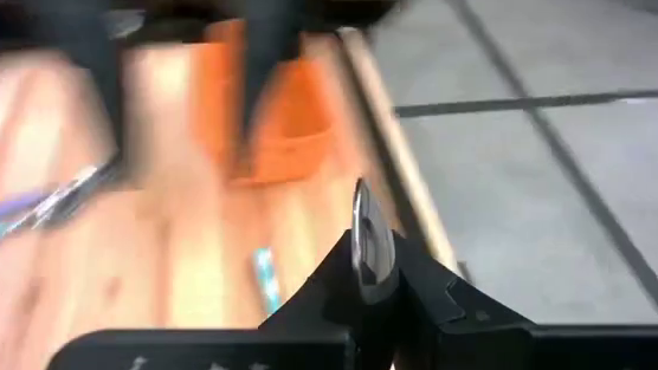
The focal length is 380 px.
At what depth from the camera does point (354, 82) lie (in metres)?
0.535

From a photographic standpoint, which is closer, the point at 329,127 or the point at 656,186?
the point at 329,127

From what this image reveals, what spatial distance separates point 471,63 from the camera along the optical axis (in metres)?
1.977

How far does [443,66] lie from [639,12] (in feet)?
5.194

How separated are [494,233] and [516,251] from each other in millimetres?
96

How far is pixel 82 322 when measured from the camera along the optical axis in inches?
13.17

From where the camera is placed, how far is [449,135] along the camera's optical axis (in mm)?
1656

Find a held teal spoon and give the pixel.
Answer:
(365, 229)

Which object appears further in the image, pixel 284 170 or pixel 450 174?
pixel 450 174

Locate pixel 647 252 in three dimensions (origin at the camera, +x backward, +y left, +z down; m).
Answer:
(-1.360, -1.168, 0.247)

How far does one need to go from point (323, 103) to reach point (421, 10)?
215.2 centimetres

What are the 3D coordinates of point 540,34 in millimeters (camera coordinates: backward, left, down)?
(-2184, -1232, -876)

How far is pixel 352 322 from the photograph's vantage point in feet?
0.198

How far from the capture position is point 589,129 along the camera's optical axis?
1728mm

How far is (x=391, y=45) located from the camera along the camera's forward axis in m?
2.043

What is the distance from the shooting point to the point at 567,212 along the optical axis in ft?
4.750

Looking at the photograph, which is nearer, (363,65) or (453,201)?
(363,65)

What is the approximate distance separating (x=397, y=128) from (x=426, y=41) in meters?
1.798
